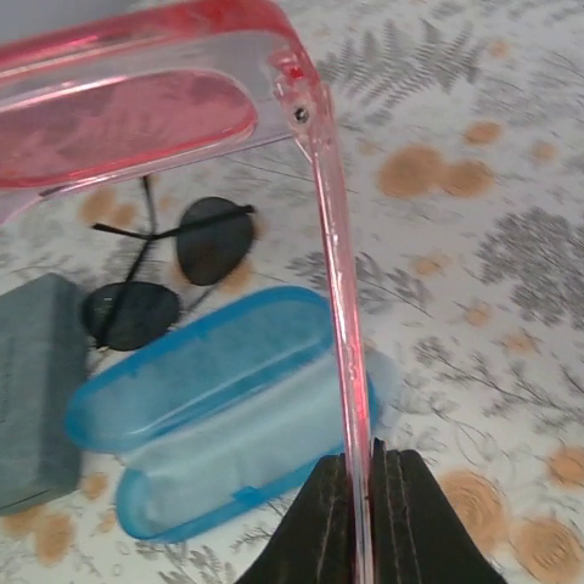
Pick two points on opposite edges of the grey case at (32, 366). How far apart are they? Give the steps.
Physical span: about 16.4 cm
Edges: (14, 513), (44, 276)
Apparent span = sqrt((44 - 14)^2 + (513 - 276)^2) = 239 px
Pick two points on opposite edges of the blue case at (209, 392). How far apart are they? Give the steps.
Physical span: about 10.6 cm
Edges: (179, 330), (263, 503)
Apparent span = sqrt((263 - 179)^2 + (503 - 330)^2) = 192 px
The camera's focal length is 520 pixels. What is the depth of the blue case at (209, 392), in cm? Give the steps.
Distance from the camera = focal length * physical span / apparent span = 520 * 10.6 / 192 = 28.7 cm
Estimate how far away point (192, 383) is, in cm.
29.7
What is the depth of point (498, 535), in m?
0.243
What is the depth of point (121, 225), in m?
0.442
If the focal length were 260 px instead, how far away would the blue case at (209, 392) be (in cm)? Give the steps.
Distance from the camera = focal length * physical span / apparent span = 260 * 10.6 / 192 = 14.4 cm
